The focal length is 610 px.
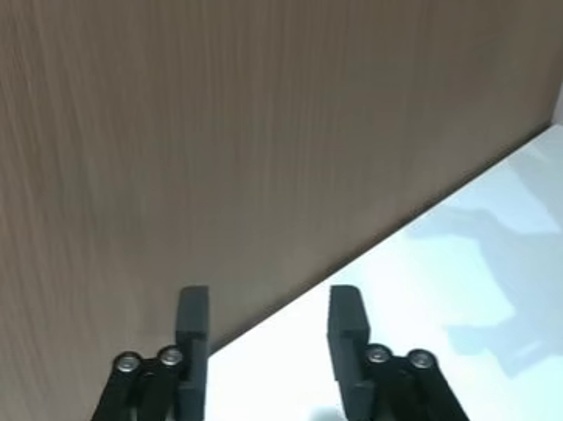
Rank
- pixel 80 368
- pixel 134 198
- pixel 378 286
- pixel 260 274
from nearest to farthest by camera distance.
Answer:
pixel 134 198 → pixel 80 368 → pixel 260 274 → pixel 378 286

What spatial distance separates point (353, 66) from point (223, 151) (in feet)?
0.375

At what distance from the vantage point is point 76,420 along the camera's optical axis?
37.1cm

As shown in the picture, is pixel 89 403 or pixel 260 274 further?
pixel 260 274

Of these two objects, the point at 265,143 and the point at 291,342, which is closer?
the point at 265,143

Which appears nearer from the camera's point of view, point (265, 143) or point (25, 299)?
point (25, 299)

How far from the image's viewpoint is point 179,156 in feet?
1.092

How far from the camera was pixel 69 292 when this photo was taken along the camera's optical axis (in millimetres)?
321

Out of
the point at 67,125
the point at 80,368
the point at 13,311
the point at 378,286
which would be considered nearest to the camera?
the point at 67,125

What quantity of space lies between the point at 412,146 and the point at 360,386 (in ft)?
1.230

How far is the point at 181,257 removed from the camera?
37.3cm

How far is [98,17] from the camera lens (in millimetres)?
261

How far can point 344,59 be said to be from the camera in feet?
1.298

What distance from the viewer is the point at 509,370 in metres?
0.434

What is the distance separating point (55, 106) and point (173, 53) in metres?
0.065

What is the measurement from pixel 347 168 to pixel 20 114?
258 millimetres

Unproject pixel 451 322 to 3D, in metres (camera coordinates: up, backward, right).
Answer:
(-0.083, -0.467, 0.126)

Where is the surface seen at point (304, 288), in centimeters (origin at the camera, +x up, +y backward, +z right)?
(-6.1, -49.3, 1.7)

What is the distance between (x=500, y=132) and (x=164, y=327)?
408 millimetres

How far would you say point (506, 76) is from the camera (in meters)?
0.578

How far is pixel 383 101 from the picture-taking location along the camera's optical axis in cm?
45.1

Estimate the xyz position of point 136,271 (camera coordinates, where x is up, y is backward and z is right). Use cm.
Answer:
(-3.5, -35.0, -8.4)

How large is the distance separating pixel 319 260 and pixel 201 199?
158 millimetres
